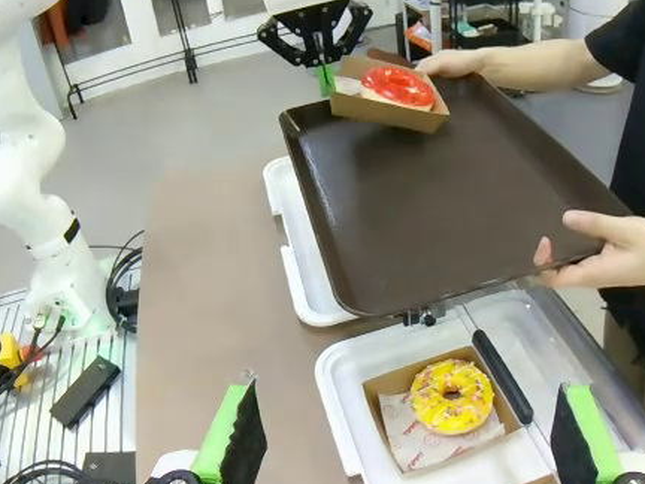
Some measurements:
The z-distance from the camera to the serving tray at column 426, row 208 is 0.56 meters.
The photo places pixel column 0, row 381 at a depth of 0.87 meters.
The range from the camera to pixel column 111, row 238 is 2.55 meters.
Comparing how far pixel column 627, row 82 and pixel column 47, row 35 are from the camera, the farther is pixel column 47, row 35.
